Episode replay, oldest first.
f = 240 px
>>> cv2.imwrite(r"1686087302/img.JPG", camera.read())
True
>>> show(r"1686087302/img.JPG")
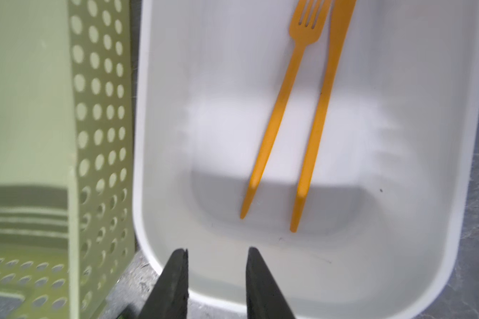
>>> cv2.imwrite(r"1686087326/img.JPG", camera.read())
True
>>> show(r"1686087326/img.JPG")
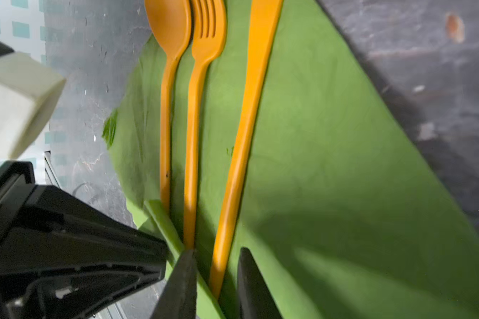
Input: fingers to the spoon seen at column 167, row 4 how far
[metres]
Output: Roughly 0.122 metres.
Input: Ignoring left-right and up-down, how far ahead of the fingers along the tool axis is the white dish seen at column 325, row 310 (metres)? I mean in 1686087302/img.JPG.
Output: The white dish seen at column 325, row 310: 0.012 metres.
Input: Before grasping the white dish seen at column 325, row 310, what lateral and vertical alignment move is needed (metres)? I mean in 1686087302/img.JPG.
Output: 0.060 metres to the right and 0.052 metres down should do it.
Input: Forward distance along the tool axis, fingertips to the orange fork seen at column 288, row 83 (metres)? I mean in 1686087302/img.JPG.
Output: Roughly 0.110 metres ahead of the tips.
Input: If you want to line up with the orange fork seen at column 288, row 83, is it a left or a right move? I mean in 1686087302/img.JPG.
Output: Right for the orange fork seen at column 288, row 83.
